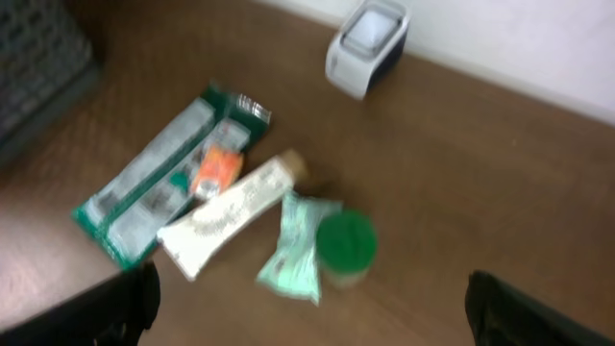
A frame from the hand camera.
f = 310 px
1. Does aligning the hand with the jar involve moving right?
[A] No
[B] Yes
B
2. How far away along the pointing direction is the jar from the gripper fingertips?
[A] 9 cm
[B] 19 cm
[C] 4 cm
B
